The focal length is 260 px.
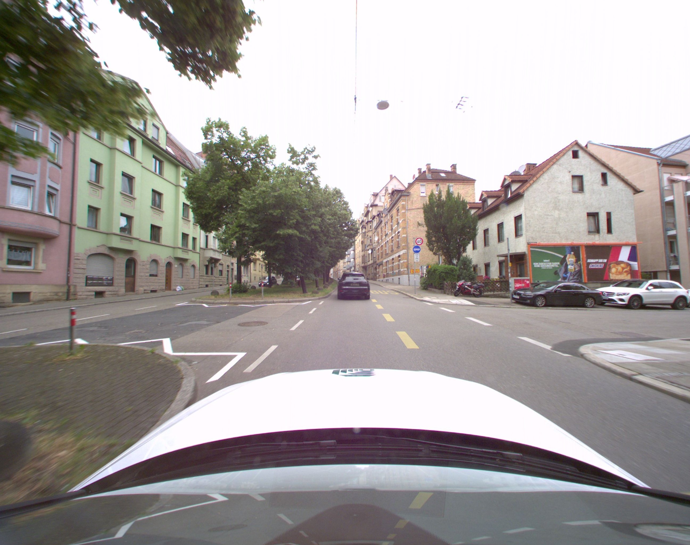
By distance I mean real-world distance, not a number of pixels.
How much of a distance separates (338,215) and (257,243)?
19.9 ft

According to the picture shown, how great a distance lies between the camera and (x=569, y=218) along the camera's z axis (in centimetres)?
1836

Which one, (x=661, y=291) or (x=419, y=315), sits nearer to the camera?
(x=419, y=315)

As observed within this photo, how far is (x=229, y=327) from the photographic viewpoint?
23.8ft

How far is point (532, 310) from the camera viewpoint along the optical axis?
11.6 m

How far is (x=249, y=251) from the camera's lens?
51.5ft

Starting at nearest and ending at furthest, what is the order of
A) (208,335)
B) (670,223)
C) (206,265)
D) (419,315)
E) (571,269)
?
(208,335), (419,315), (571,269), (670,223), (206,265)

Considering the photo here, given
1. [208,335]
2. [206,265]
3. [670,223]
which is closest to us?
[208,335]

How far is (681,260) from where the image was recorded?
1941cm

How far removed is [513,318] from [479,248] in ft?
56.9

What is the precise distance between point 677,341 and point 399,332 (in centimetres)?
623

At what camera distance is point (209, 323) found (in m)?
7.96

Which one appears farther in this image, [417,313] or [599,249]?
[599,249]

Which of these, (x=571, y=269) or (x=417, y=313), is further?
(x=571, y=269)

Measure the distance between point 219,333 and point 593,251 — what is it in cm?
2364

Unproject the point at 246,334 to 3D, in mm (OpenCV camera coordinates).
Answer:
(-2582, 1577, 6454)

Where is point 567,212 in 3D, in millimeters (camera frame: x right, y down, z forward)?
(15456, -4131, 18371)

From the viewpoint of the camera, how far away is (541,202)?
18365mm

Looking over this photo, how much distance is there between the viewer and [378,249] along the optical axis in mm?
51874

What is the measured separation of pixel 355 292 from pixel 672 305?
17574 mm

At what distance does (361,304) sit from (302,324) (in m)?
5.55

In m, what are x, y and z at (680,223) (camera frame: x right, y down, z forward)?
(24.92, -3.53, 19.45)

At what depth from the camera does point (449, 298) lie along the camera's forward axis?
1583cm
